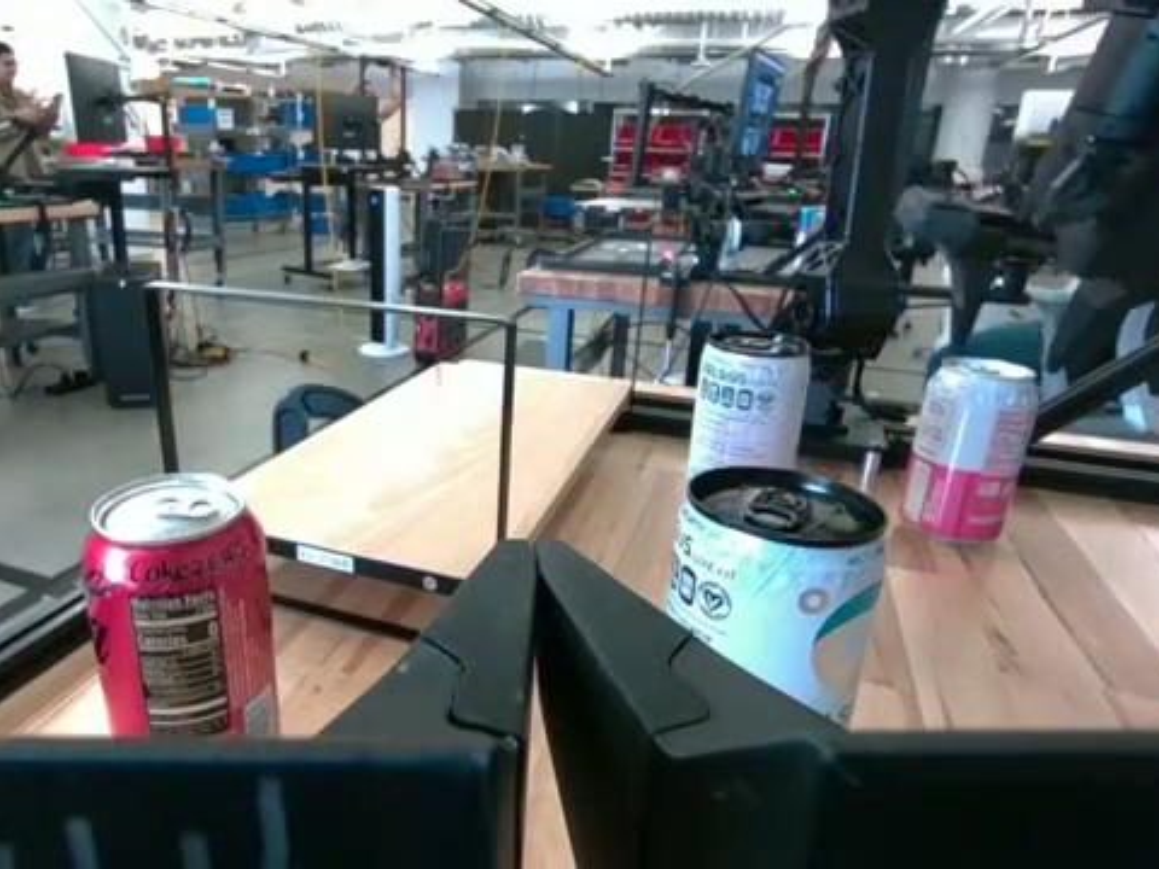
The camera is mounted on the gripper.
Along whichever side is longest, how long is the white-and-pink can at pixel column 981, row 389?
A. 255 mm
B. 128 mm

B.

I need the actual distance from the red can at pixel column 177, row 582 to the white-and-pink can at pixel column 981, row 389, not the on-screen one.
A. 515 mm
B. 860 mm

A.

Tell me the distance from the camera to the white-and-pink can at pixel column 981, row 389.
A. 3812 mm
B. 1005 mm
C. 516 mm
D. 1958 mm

C.

